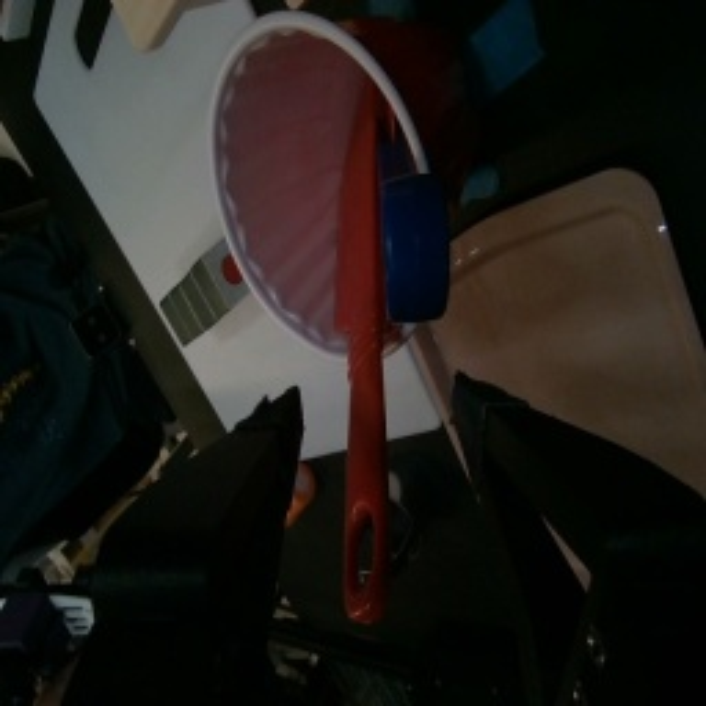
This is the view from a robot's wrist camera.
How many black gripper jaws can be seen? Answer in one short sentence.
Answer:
There are two black gripper jaws.
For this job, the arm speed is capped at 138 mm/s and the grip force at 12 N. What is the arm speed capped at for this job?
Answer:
138 mm/s
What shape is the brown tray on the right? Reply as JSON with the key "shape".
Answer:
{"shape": "rounded rectangle"}
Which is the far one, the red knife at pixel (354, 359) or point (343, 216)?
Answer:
point (343, 216)
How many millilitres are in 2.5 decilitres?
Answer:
250 millilitres
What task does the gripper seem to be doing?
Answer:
reaching for a red-handled utensil
